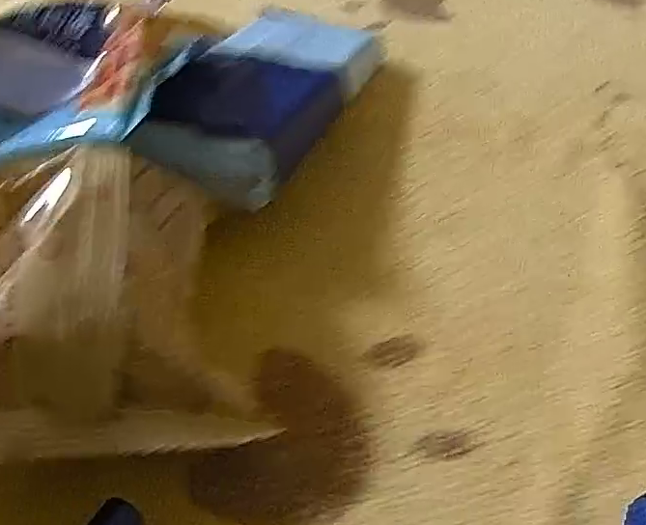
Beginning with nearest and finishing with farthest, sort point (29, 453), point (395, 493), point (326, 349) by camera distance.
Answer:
point (29, 453) < point (395, 493) < point (326, 349)

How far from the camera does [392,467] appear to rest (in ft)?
0.399

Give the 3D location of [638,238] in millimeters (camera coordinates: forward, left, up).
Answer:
(166, -97, 9)

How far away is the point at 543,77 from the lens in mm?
234

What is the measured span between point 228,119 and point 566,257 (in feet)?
0.341

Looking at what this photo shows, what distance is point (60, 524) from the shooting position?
11.5 cm

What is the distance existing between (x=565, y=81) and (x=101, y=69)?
18.4cm

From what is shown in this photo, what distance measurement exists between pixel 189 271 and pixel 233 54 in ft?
0.314

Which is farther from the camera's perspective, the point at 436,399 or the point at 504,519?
the point at 436,399

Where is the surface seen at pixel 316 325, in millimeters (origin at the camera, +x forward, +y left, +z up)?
(149, 2, -16)

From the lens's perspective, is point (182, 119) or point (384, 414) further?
point (182, 119)

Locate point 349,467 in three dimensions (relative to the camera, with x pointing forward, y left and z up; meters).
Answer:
(0.122, -0.005, -0.044)

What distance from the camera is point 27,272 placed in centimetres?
10.0

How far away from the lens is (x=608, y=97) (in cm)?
22.4

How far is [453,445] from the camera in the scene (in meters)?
0.124

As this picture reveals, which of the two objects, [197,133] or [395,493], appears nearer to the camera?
[395,493]

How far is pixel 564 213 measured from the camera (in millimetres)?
174

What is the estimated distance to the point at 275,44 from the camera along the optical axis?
0.692 ft

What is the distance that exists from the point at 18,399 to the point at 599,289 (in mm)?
145

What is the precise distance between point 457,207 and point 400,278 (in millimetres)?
35

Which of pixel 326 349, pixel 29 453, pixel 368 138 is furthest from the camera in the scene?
pixel 368 138

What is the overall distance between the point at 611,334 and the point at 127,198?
12.3 cm

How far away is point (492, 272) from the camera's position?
0.158 meters
